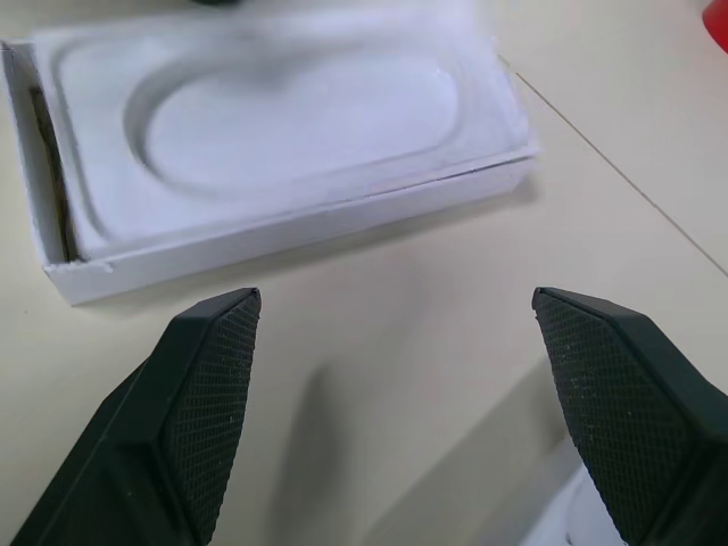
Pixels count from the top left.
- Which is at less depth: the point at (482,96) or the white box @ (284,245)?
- The white box @ (284,245) is in front.
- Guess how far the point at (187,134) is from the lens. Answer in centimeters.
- 14.5 cm.
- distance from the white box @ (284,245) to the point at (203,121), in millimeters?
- Around 50 mm, point to point.
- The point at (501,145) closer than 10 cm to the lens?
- No
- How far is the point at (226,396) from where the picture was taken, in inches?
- 3.1 in, roughly.
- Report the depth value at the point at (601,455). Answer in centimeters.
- 7.6 cm, roughly.
